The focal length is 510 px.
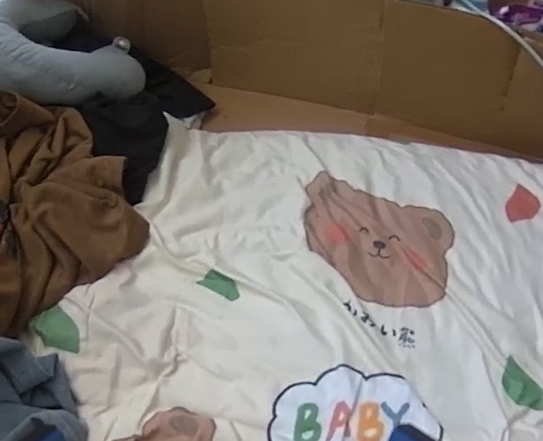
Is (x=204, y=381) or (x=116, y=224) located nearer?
(x=204, y=381)

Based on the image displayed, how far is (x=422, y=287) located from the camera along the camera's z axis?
59.3 centimetres

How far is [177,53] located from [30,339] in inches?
22.46

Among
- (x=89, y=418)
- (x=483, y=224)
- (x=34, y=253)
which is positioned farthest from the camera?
(x=483, y=224)

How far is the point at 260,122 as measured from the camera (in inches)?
32.64

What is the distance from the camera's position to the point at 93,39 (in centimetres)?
80.0

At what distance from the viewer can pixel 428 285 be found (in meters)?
0.595

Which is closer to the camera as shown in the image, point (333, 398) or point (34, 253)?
point (333, 398)

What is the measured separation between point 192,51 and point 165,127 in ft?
0.808

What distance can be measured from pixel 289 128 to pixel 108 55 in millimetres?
309

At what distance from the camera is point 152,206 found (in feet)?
2.169

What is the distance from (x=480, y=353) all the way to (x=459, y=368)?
3.6cm

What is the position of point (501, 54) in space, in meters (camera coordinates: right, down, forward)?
(0.343, -0.259, 0.674)

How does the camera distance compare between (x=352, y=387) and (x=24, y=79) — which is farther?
(x=24, y=79)

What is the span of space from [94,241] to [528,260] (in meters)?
0.564

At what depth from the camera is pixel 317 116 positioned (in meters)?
0.838

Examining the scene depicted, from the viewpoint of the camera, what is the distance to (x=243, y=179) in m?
0.712

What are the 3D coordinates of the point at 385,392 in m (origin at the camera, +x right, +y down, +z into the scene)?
(0.124, 0.178, 0.505)

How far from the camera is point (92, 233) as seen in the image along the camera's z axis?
1.932ft

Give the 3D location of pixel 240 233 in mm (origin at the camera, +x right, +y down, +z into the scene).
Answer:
(-40, 17, 646)

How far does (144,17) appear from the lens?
81.1cm

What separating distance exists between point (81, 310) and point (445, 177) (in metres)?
0.534

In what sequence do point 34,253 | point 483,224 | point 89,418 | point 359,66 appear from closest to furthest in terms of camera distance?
point 89,418 → point 34,253 → point 483,224 → point 359,66
